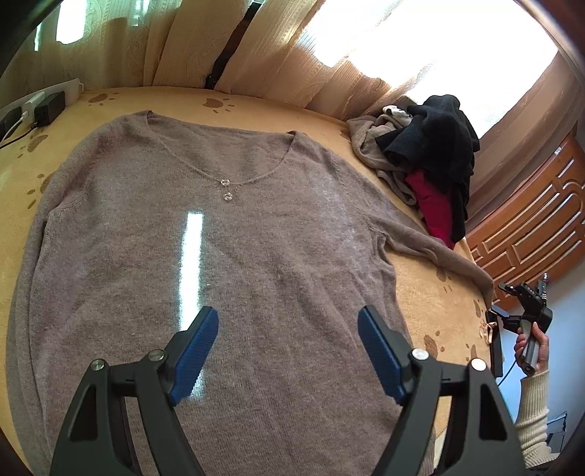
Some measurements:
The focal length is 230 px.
Which is nearer to the camera, would you say: the spot at 379,202 or the spot at 231,302?
the spot at 231,302
Depth of the spot at 148,119 from the viewer, in cm? Roughly is fine.
23 cm
How far away from the viewer does the spot at 161,289 sit, in cm? Roughly is fine.
15 cm
